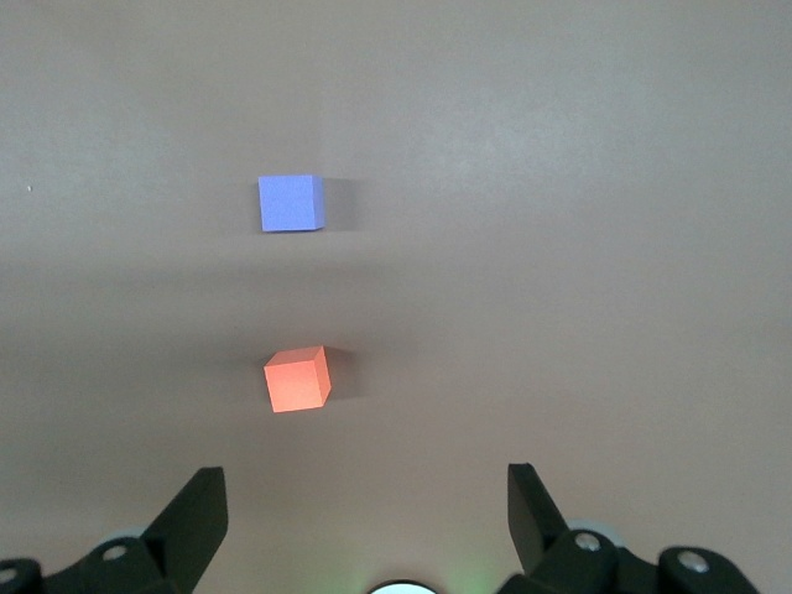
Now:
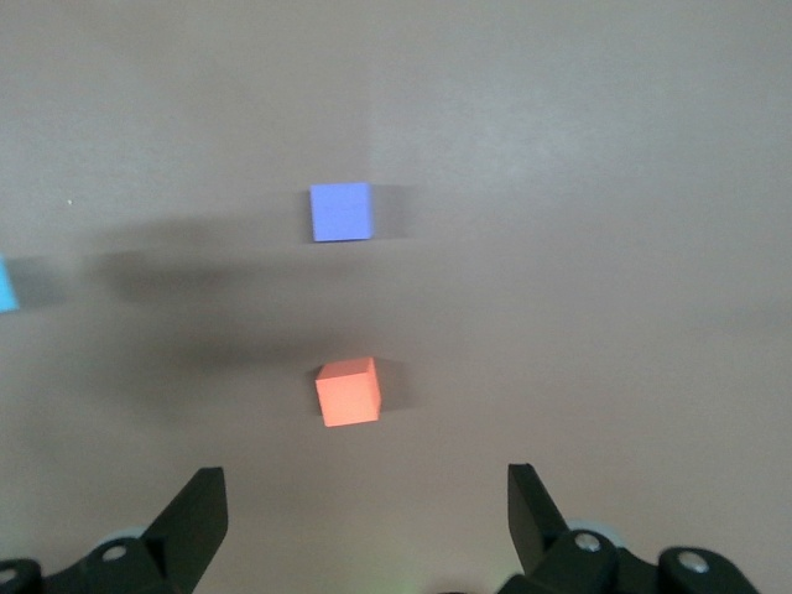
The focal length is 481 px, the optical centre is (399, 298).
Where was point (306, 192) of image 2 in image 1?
[256, 183]
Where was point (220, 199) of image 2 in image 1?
[176, 189]
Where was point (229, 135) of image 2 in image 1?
[185, 127]
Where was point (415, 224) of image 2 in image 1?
[364, 217]
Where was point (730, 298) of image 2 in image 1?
[670, 296]
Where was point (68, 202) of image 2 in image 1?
[27, 188]
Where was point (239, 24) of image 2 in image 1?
[195, 18]
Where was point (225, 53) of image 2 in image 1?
[182, 47]
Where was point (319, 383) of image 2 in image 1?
[268, 369]
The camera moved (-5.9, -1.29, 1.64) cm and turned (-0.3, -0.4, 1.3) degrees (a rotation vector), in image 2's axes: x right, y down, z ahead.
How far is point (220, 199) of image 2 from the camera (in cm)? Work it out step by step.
Same point in image 1: (176, 189)
Lens distortion: small
Without the rotation = (176, 189) rotated by (0.3, 0.4, -1.3) degrees = (177, 192)
Shift in x = 177 - 220 = -43 px
Pixels from centre = 177 - 399 = -222 px
Depth = (focal length * move right - pixels from centre * move ahead) / shift = (481 * (-5.9) - (-222) * 1.64) / (-43) = (-2837.9 - (-364.08)) / (-43) = -2473.82 / (-43) = 57.5 cm
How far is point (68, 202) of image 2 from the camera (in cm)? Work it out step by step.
Same point in image 1: (27, 188)
Lens distortion: small
Without the rotation = (27, 188) rotated by (0.3, 0.4, -1.3) degrees = (29, 194)
Shift in x = 29 - 68 = -39 px
Pixels from centre = 29 - 399 = -370 px
Depth = (focal length * move right - pixels from centre * move ahead) / shift = (481 * (-5.9) - (-370) * 1.64) / (-39) = (-2837.9 - (-606.8)) / (-39) = -2231.1 / (-39) = 57.2 cm
